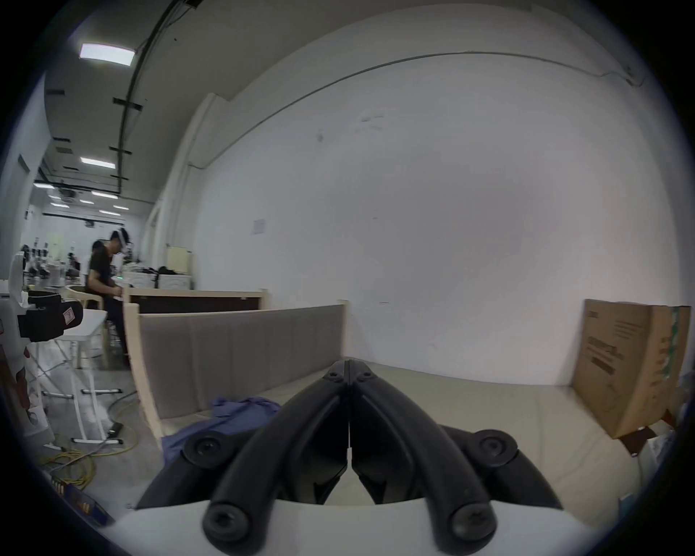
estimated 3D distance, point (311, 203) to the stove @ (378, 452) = Not found.
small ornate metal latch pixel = Not in the image.
